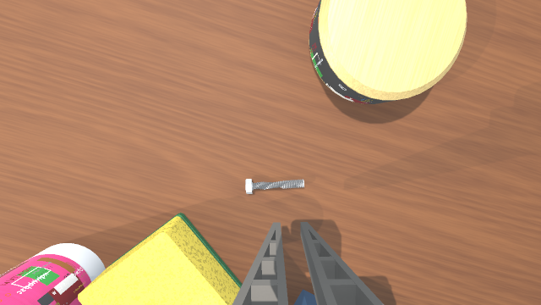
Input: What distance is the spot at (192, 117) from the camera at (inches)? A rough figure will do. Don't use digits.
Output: seven inches
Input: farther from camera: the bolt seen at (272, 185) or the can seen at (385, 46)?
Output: the bolt
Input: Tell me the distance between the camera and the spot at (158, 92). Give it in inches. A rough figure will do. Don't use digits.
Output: seven inches
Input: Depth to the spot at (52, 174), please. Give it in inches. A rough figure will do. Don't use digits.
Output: seven inches
